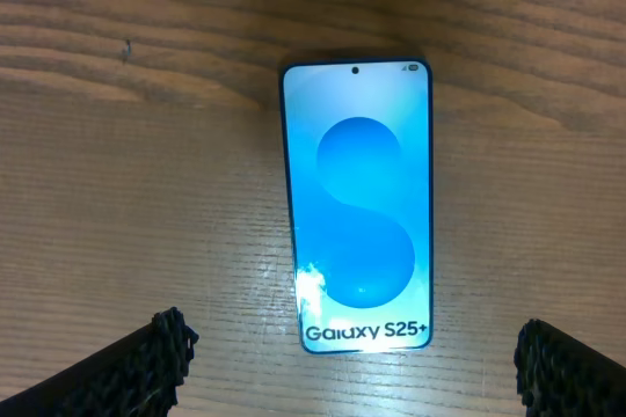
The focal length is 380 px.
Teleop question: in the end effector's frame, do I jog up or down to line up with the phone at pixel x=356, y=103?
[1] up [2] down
1
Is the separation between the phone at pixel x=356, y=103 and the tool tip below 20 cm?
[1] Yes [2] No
1
